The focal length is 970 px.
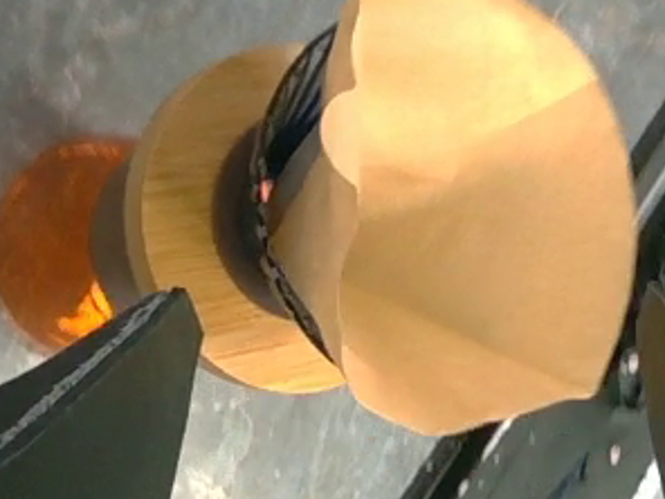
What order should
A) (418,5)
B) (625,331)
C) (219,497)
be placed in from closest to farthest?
1. (418,5)
2. (219,497)
3. (625,331)

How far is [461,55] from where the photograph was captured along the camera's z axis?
23.3 cm

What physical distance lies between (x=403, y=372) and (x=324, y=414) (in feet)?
0.787

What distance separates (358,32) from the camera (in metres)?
0.200

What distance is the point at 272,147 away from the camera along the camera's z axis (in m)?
0.221

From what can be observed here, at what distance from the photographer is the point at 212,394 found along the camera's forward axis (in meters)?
0.424

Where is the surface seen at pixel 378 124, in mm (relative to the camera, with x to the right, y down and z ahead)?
(12, -32, 248)

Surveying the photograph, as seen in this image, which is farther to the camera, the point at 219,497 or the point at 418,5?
the point at 219,497

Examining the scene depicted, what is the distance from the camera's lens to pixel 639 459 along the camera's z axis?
57.7 centimetres

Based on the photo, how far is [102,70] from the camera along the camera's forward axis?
400 mm

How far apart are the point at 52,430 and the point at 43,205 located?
29.9 centimetres

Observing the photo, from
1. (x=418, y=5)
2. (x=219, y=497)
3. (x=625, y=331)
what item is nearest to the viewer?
(x=418, y=5)

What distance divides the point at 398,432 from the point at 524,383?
10.05 inches

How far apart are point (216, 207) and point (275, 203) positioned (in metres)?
0.045

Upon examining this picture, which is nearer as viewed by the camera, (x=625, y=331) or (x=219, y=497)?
(x=219, y=497)

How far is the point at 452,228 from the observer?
0.264 meters

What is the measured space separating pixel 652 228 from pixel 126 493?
53.6 centimetres

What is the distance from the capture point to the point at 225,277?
10.44 inches

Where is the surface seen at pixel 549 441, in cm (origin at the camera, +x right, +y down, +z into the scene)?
(12.2, 10.7, 54.0)

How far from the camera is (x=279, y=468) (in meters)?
0.441

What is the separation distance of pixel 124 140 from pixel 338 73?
0.752ft

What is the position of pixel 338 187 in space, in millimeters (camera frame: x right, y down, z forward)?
(2, -12, 186)
